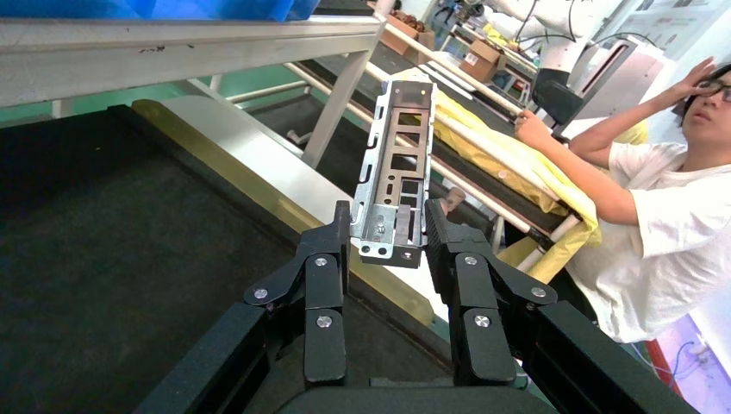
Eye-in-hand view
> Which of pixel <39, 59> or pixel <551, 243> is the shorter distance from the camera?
pixel <39, 59>
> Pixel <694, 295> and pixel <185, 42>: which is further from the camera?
pixel <694, 295>
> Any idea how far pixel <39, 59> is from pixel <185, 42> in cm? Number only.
9.3
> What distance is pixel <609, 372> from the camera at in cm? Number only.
8.1
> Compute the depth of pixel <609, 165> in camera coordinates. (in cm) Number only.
126.4
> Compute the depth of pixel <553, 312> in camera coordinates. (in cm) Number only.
9.9
